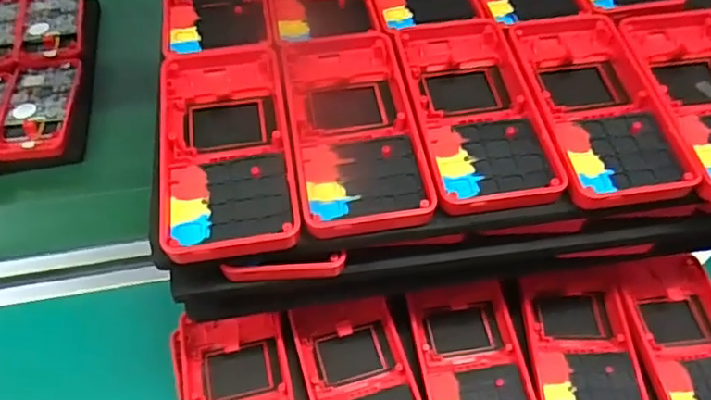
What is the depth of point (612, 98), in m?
0.308
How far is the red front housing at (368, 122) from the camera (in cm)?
30.5
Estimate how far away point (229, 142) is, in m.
0.289
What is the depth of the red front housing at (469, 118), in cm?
31.5
